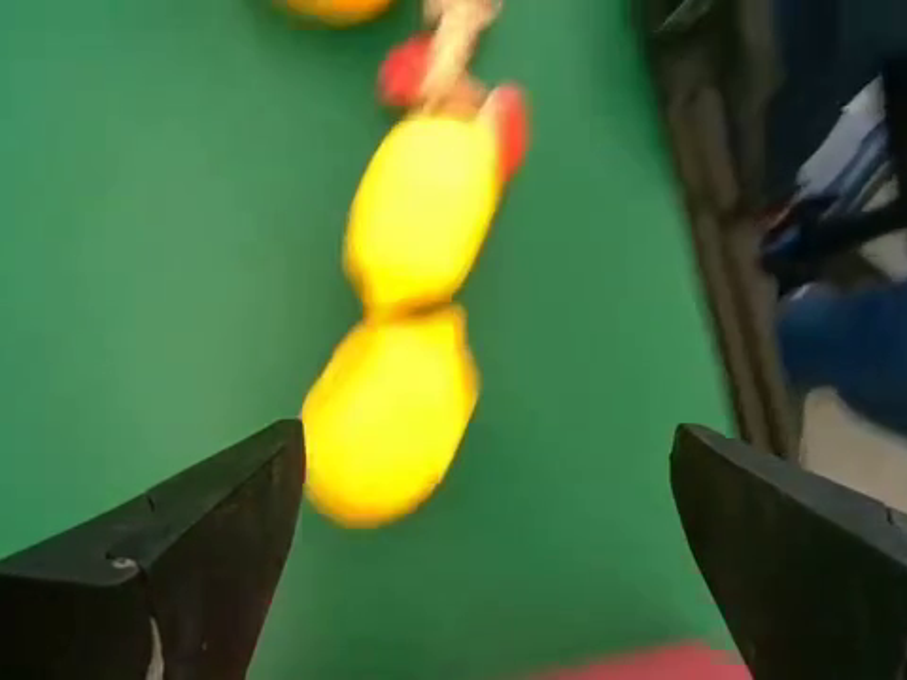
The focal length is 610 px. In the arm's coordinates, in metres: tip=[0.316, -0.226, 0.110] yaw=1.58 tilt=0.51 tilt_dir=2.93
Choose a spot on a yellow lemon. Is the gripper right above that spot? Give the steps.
Yellow lemon: at (390, 405)
Going straight down, the gripper lands at: (420, 448)
Gap right in the picture ≈ -0.009 m
Gap up in the picture ≈ 0.013 m
Picture right, in the arm's axes = (cos(yaw), sin(yaw)) = (cos(1.58), sin(1.58)) = (-0.009, 1.000)
Picture up, in the arm's axes = (-sin(yaw), cos(yaw)) = (-1.000, -0.009)
Move = gap right × picture right + gap up × picture up = -0.009 × (-0.009, 1.000) + 0.013 × (-1.000, -0.009) = (-0.013, -0.009) m
New position = tip + move = (0.316, -0.226) + (-0.013, -0.009) = (0.303, -0.235) m
Distance to move = √((-0.013)² + (-0.009)²) = 0.016 m
Lined up (within 0.02 m)? 0.016 < 0.02, so yes
